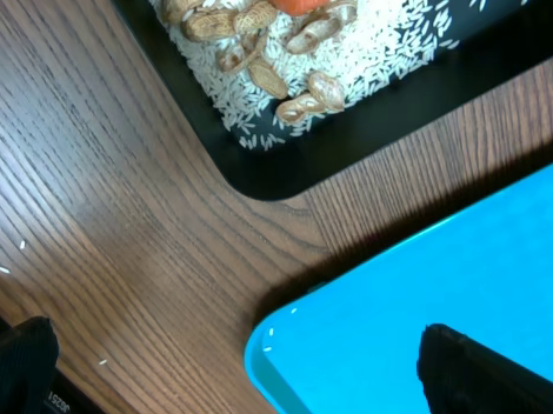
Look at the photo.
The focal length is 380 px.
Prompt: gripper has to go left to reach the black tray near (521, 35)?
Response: no

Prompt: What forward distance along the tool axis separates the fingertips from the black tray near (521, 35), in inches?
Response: ~4.6 inches

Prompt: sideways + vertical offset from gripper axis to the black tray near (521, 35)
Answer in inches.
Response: right 5.0 inches, then up 2.6 inches

